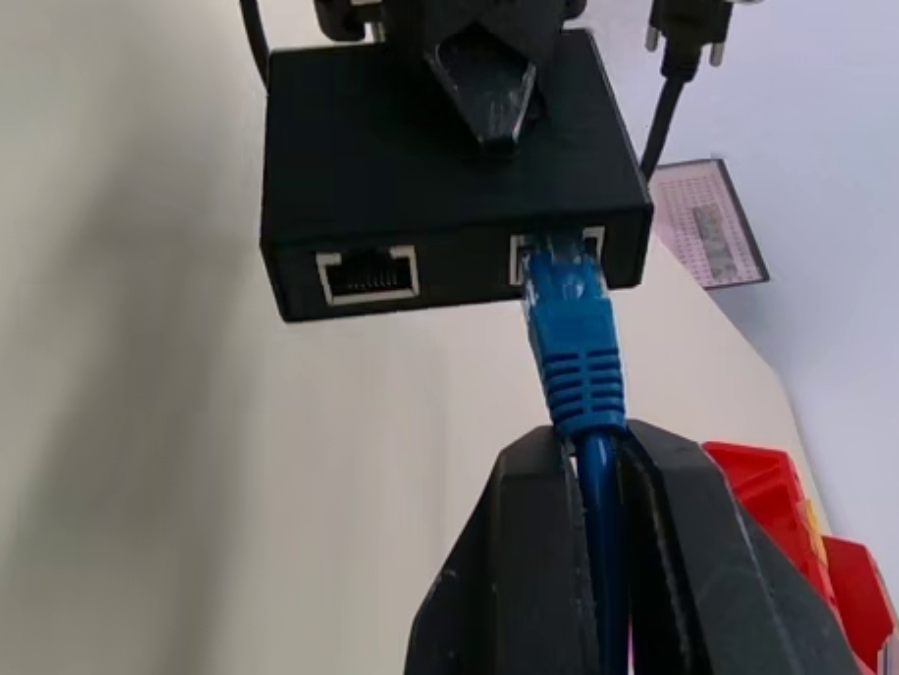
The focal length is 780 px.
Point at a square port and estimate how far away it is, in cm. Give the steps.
Pixel: (362, 275)
Edges: (320, 279), (417, 271)
Size in the image = √((417 - 320)² + (279 - 271)²) = 97 px
Actual size ≈ 1.5 cm
Distance = focal length · actual size / size in the image = 780 · 1.5 / 97 = 12.1 cm
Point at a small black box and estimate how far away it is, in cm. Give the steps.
Pixel: (389, 212)
Edges: (264, 188), (633, 155)
Size in the image = √((633 - 264)² + (188 - 155)²) = 370 px
Actual size ≈ 5.5 cm
Distance = focal length · actual size / size in the image = 780 · 5.5 / 370 = 11.6 cm
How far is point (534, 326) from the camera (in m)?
0.106
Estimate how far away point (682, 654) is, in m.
0.062
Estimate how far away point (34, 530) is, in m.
0.163
